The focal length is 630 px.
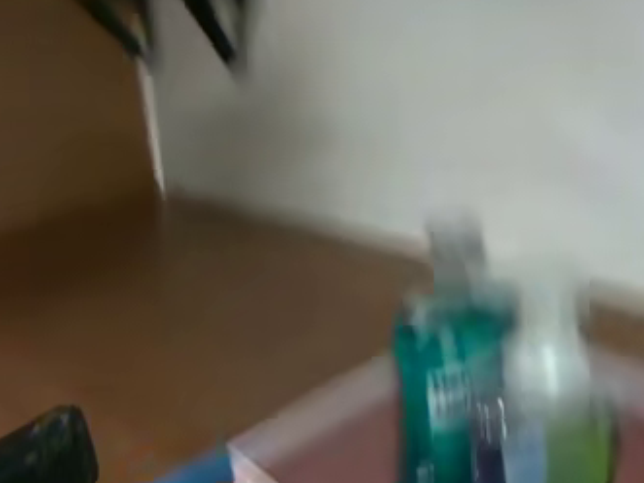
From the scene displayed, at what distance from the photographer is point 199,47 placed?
39.13 inches

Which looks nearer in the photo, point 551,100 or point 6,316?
point 551,100

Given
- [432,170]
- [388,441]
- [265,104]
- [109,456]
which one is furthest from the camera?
[265,104]

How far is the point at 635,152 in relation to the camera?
0.580m

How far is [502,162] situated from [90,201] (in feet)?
2.305

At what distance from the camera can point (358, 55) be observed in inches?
30.81

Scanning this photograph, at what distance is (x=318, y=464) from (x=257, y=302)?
35.6 cm

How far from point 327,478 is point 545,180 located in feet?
1.404

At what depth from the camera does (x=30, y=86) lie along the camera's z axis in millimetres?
984

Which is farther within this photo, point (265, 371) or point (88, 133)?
point (88, 133)

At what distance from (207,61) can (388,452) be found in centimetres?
76.1

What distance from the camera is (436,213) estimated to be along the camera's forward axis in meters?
0.770

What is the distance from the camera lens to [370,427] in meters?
0.371

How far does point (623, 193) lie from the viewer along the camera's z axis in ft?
1.966

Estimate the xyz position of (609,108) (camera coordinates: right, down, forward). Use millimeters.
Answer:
(282, -130, 584)

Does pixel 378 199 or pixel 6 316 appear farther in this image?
pixel 378 199

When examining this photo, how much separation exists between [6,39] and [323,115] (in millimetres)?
479

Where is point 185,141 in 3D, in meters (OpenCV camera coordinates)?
(-0.226, -0.171, 1.093)

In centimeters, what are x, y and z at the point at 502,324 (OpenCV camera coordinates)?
(10.1, 4.6, 34.6)

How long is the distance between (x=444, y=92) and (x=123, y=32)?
364 mm

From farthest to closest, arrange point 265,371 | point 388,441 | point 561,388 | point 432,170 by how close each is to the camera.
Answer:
point 432,170 → point 265,371 → point 388,441 → point 561,388

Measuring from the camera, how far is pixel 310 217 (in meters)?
0.931

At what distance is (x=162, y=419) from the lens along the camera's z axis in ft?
1.656
